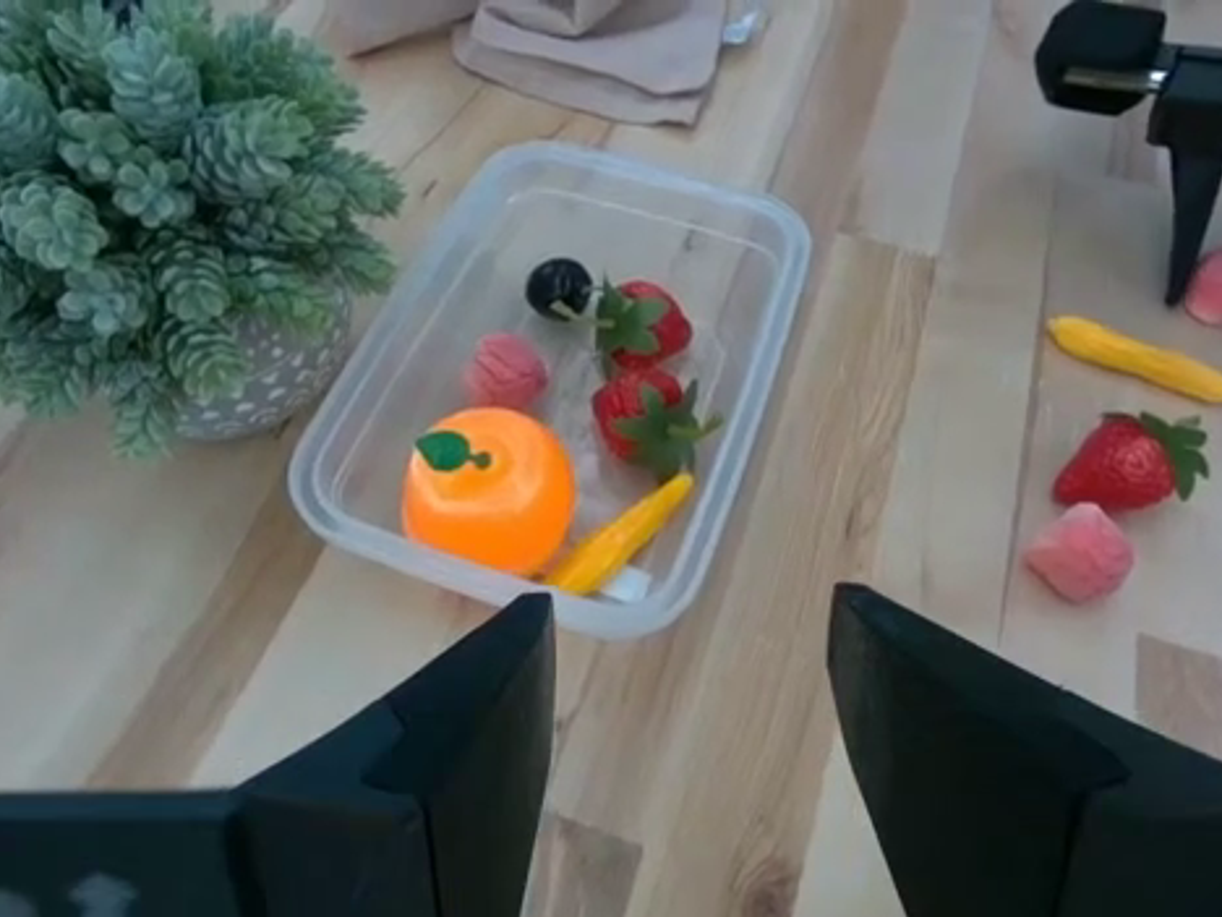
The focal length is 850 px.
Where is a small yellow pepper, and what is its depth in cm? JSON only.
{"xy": [596, 560], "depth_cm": 27.3}
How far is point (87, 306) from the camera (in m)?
0.206
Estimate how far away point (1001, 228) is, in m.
0.368
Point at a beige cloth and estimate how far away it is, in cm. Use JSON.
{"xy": [609, 56], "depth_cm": 40.1}
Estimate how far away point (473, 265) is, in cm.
35.2
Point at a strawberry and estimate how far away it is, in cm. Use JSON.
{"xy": [1137, 461], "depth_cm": 27.7}
